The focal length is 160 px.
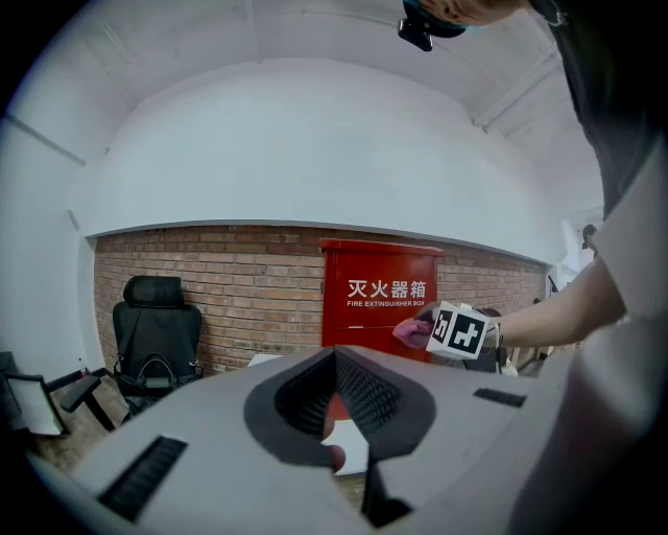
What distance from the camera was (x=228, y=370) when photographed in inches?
28.75

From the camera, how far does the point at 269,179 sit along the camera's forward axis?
2.232 ft

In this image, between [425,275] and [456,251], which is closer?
[425,275]

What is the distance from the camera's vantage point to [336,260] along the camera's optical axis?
0.39 meters

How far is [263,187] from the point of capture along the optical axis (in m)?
0.68

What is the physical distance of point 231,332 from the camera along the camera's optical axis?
2.460 feet

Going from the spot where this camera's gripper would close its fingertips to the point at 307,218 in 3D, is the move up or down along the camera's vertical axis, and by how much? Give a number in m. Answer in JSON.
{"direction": "up", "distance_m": 0.276}

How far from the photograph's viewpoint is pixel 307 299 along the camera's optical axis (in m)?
0.81

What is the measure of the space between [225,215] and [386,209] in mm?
788

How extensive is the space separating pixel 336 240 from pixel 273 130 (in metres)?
0.85

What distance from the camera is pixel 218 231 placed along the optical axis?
77.3 cm

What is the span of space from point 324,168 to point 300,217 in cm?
29.2

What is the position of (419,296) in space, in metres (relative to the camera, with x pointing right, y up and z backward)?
(0.240, -0.079, -0.400)

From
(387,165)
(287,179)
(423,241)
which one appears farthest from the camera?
(423,241)

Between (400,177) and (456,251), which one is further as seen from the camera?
(456,251)

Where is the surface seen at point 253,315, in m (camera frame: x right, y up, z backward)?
(-0.423, -0.253, -0.772)

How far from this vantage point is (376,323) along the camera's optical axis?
0.39 meters

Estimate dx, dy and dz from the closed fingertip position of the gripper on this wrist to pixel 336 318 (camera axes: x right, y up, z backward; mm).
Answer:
(2, -72, -270)

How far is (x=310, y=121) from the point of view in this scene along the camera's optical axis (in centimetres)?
72.3

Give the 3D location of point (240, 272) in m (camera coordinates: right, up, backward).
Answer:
(-0.493, -0.024, -0.777)

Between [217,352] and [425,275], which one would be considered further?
[217,352]

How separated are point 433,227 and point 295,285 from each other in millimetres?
821

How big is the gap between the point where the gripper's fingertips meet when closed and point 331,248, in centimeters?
29.0

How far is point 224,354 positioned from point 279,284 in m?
0.54

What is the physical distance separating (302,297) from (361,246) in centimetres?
52.4

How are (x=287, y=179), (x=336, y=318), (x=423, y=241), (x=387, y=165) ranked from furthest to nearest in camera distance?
1. (x=423, y=241)
2. (x=387, y=165)
3. (x=287, y=179)
4. (x=336, y=318)

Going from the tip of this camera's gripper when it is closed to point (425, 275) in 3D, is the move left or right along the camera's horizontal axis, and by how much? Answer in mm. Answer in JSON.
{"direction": "right", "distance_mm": 252}
